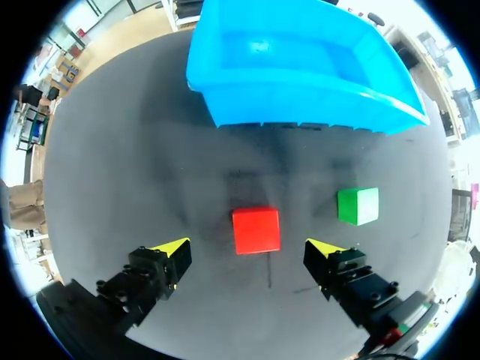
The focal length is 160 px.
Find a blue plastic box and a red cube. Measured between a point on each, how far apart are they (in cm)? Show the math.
Blue plastic box: pixel (300, 105), depth ≈ 9.2 cm
Red cube: pixel (255, 230), depth ≈ 9.9 cm
Gap across the image ≈ 8.8 cm
Depth gap = 9.9 − 9.2 = 0.7 cm
Distance = √(gap across the image² + depth gap²) = √(8.8² + 0.7²) = 8.8 cm
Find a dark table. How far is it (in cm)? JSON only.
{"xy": [113, 172], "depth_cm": 11.9}
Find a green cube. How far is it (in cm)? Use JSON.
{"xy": [358, 206], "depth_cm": 10.2}
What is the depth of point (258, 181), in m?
0.126
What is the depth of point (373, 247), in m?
0.131
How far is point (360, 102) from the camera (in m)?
0.075
